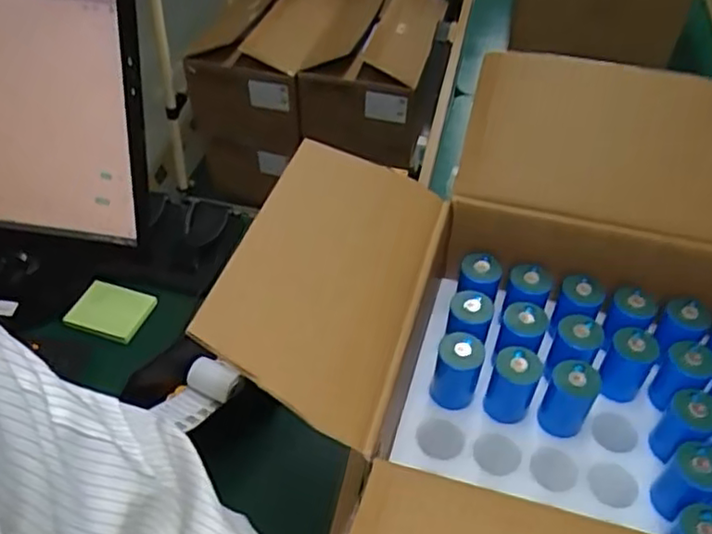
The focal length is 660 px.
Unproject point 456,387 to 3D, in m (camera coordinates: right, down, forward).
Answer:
(0.087, 0.104, 0.568)

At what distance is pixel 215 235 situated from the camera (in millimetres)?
829

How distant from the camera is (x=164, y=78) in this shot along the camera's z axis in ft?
4.917

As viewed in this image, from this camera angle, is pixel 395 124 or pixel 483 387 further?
pixel 395 124

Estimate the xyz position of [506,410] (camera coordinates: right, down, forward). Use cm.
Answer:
(12.6, 11.9, 54.6)

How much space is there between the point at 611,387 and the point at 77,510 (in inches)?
17.36

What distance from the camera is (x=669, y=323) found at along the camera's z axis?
571 millimetres

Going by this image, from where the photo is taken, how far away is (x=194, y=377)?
0.704 meters

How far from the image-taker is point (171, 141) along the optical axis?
1.721m

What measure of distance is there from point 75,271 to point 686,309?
2.241ft

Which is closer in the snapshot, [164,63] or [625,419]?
[625,419]

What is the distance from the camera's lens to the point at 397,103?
4.786 ft

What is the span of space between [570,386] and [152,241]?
1.835 feet

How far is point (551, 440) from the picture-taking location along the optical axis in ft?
1.758

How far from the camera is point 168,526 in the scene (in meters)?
0.337

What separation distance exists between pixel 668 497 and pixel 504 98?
39.7 centimetres

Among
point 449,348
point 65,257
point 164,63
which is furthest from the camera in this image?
point 164,63

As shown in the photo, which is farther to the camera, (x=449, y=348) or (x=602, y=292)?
(x=602, y=292)

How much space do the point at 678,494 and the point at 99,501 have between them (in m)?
0.396

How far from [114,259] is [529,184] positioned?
1.742ft

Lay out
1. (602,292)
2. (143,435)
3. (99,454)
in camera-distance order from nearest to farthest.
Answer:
1. (99,454)
2. (143,435)
3. (602,292)

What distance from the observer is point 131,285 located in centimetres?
81.4

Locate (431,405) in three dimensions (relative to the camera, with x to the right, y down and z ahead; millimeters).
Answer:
(63, 116, 550)
